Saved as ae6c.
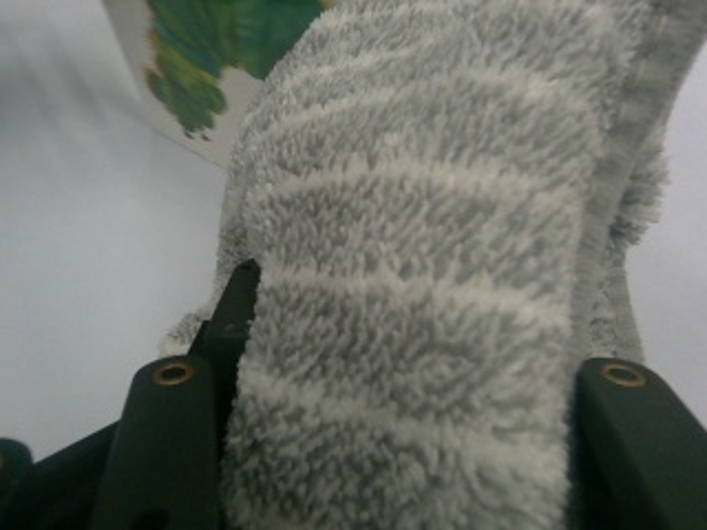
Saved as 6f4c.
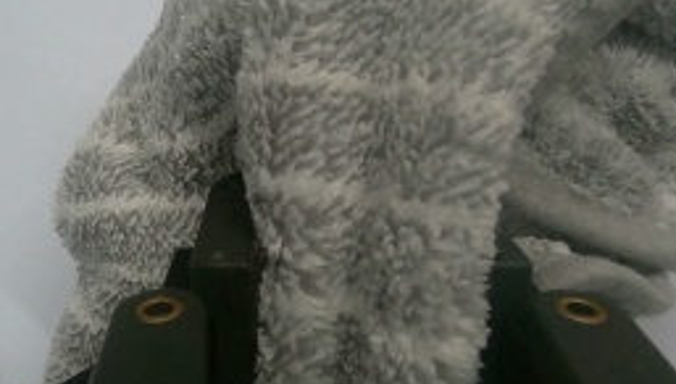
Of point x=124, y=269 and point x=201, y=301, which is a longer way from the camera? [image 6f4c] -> point x=124, y=269
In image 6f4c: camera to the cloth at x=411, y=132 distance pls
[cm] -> 6.9
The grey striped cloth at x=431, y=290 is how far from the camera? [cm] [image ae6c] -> 6.3
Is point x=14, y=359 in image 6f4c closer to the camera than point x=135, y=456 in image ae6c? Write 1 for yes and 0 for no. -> 0
